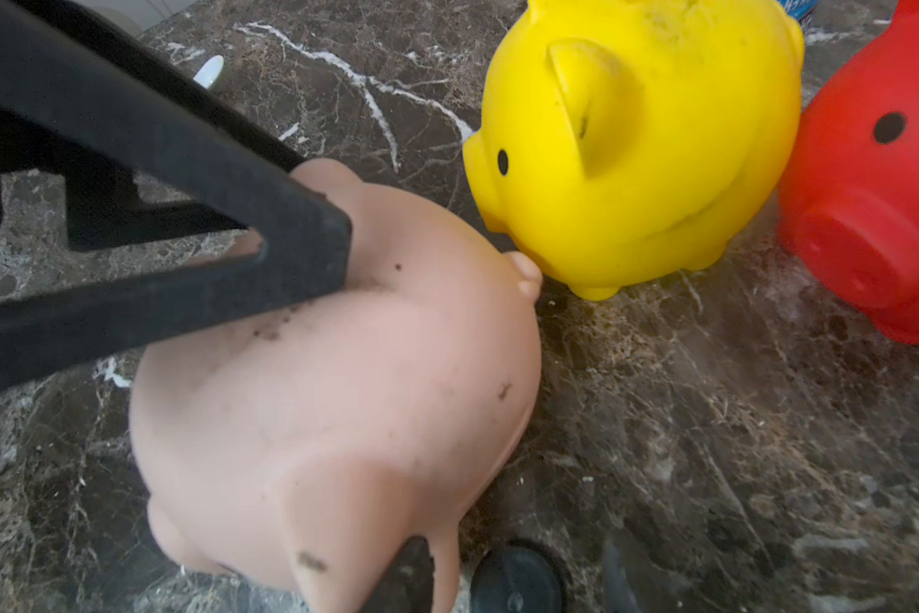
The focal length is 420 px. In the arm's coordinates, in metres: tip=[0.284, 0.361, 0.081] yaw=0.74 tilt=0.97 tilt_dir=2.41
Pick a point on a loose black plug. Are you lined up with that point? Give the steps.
Loose black plug: pixel (518, 600)
Where the gripper would land if lowered straight down: (542, 561)
Gap right in the picture ≈ -0.009 m
Gap up in the picture ≈ -0.012 m
Picture right, in the arm's axes = (cos(yaw), sin(yaw)) = (cos(0.74), sin(0.74)) = (0.738, 0.674)
Picture up, in the arm's axes = (-sin(yaw), cos(yaw)) = (-0.674, 0.738)
Move = gap right * picture right + gap up * picture up = -0.009 * (0.738, 0.674) + (-0.012) * (-0.674, 0.738) = (0.001, -0.015) m
Target = tip + move = (0.284, 0.361) + (0.001, -0.015) = (0.285, 0.346) m
Distance to move = sqrt(0.001^2 + (-0.015)^2) = 0.015 m
Lined up (within 0.02 m)? 0.015 < 0.02, so yes
